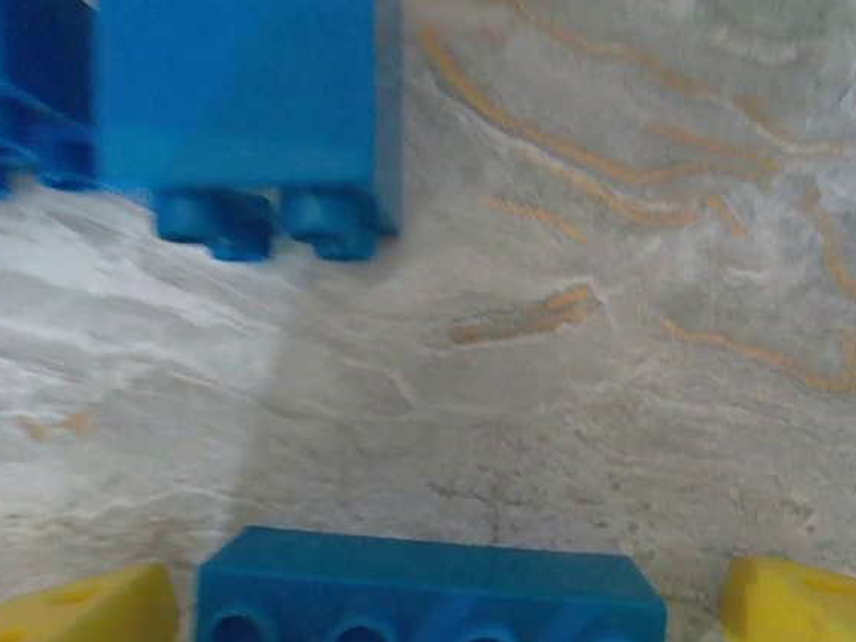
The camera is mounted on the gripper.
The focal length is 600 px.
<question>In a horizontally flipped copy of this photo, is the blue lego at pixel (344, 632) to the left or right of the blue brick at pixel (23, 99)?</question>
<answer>left</answer>
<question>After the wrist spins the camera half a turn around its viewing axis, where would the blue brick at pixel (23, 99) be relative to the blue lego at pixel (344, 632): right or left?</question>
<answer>right</answer>
